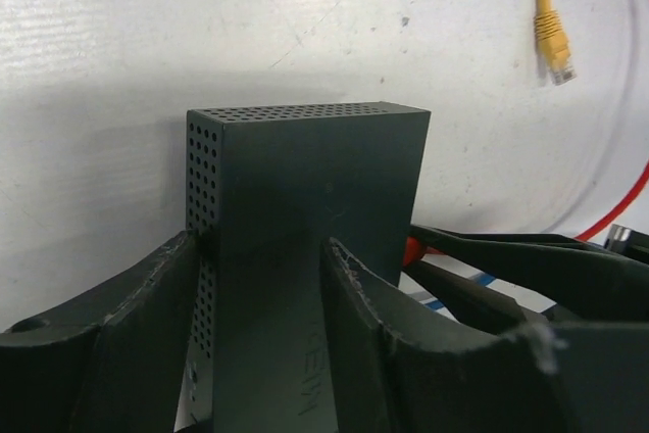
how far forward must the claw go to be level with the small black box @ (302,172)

That'd be 2.2 cm.

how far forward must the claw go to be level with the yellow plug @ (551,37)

That'd be 15.5 cm.

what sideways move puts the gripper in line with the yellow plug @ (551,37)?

It comes to 16.7 cm right.

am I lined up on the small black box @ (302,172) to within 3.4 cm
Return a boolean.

True

